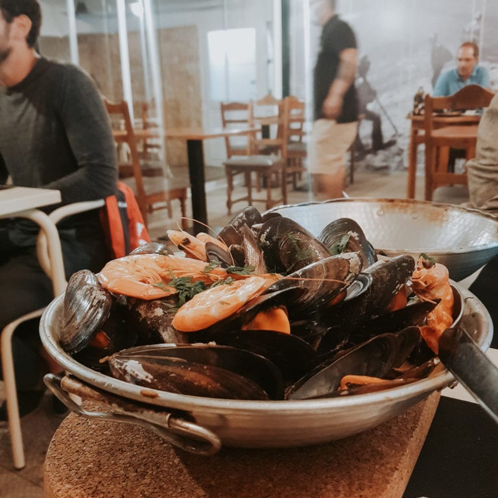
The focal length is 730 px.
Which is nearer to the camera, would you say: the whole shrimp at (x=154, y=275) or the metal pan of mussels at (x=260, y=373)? the metal pan of mussels
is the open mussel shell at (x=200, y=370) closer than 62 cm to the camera yes
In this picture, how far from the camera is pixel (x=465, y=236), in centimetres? 60.1 cm
